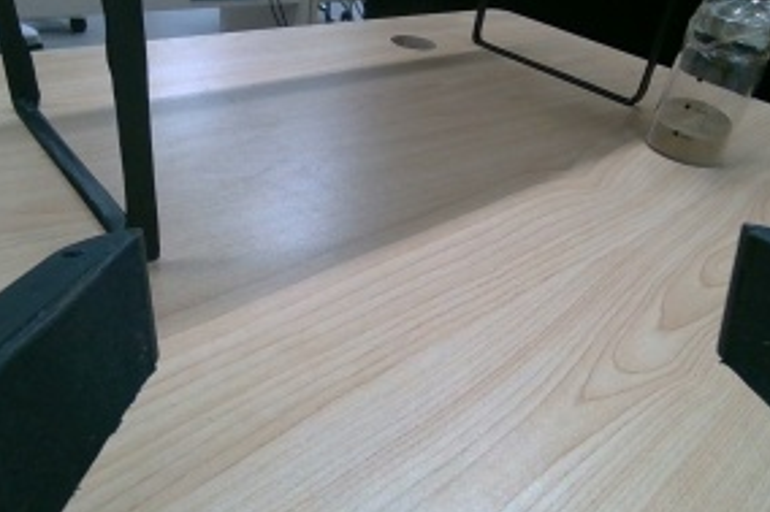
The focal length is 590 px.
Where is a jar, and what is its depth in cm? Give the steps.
Pixel: (722, 60)
Opposite edges: (679, 53), (752, 89)
Apparent size = sqrt((752 - 679)^2 + (89 - 53)^2) = 81 px
True size: about 6.5 cm
Depth = focal length * true size / apparent size = 590 * 6.5 / 81 = 47.3 cm
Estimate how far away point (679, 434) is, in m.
0.23
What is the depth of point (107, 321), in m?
0.08
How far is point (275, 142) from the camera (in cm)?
42.5
